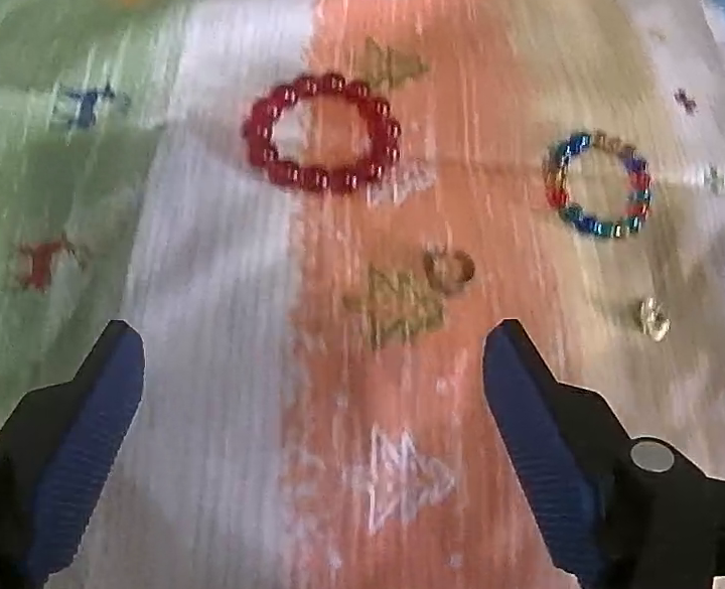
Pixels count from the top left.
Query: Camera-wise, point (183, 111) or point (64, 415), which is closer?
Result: Pretty sure it's point (64, 415).
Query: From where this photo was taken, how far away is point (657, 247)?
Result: Its depth is about 28.6cm.
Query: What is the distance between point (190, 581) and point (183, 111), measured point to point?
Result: About 19.8cm.
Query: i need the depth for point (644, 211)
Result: About 29.2cm.
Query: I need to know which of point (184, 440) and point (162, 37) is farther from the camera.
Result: Point (162, 37) is further.
